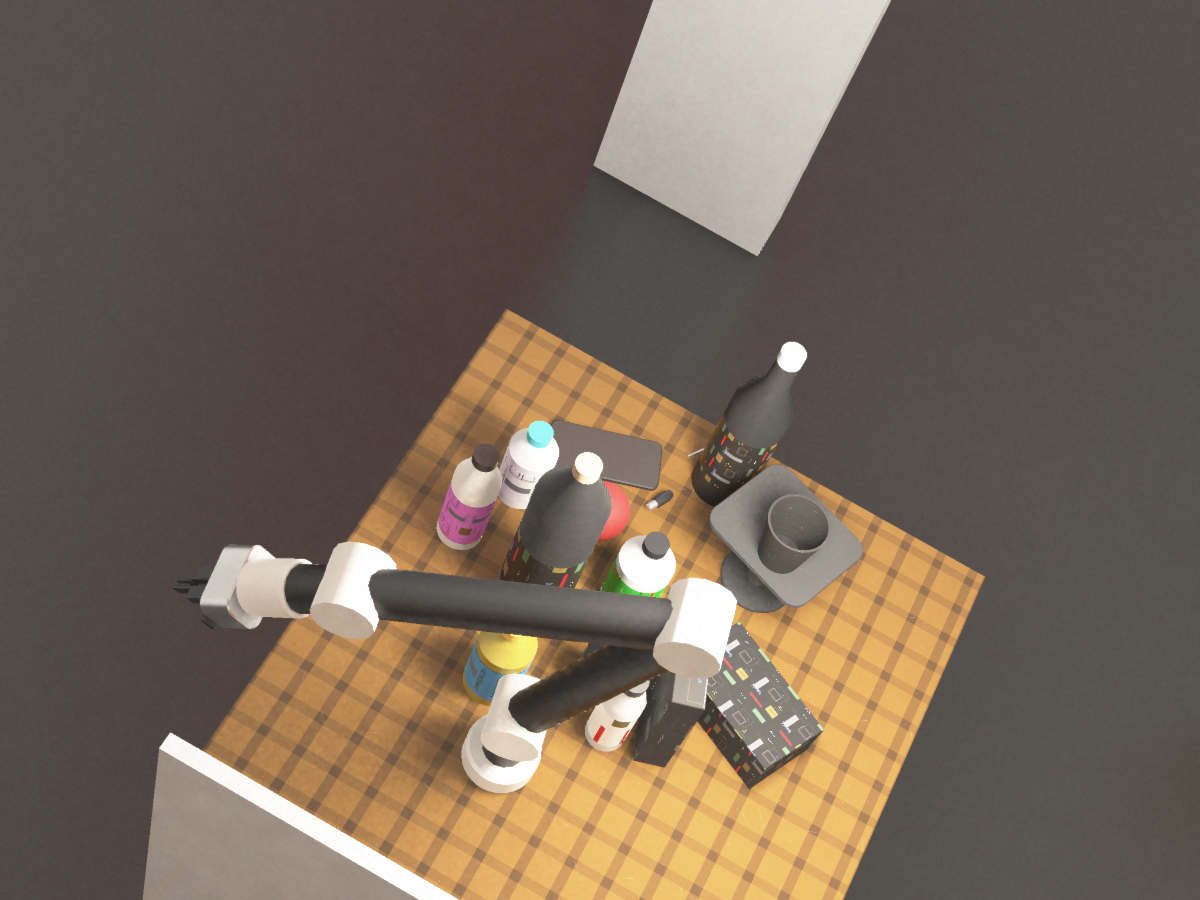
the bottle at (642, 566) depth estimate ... 2.25 metres
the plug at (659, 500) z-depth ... 2.43 metres
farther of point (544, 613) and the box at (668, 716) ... The box at (668, 716)
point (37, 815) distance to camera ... 2.97 metres
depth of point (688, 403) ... 3.64 metres
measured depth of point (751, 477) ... 2.40 metres
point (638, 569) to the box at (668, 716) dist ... 0.19 metres
